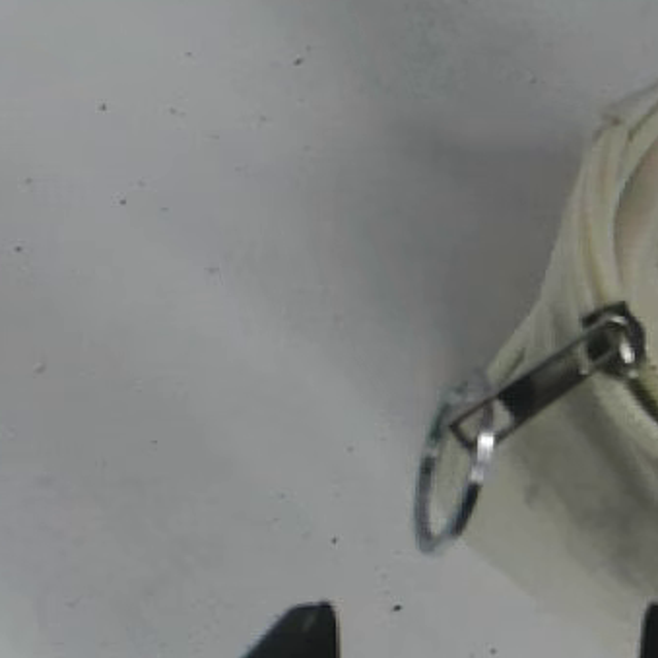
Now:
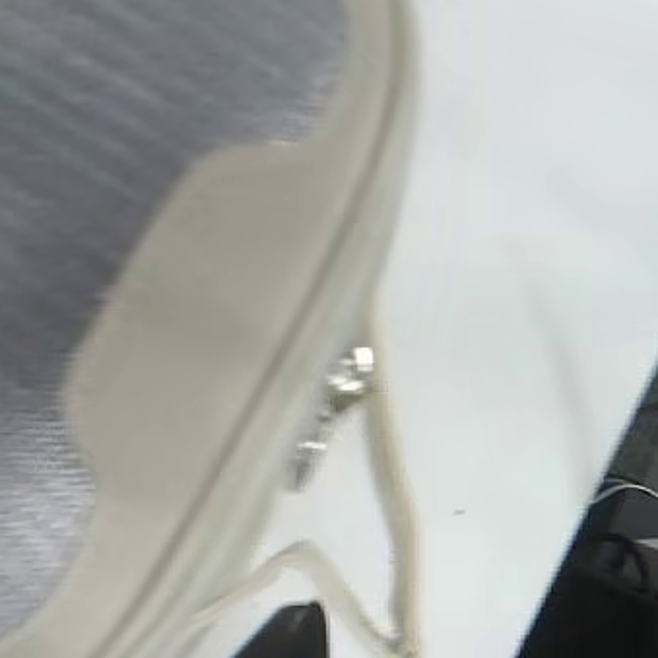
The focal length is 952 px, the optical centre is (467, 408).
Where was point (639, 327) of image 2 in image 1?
out of view
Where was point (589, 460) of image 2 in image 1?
out of view
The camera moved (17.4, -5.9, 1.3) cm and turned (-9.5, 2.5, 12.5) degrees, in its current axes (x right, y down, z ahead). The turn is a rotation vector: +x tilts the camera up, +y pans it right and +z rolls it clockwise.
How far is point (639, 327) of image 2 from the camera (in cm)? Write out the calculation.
Same point in image 1: out of view, so can't triangulate
Depth by eye ~ 33.0 cm
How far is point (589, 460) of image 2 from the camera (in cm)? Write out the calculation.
Same point in image 1: out of view, so can't triangulate
Depth by eye ~ 31.7 cm
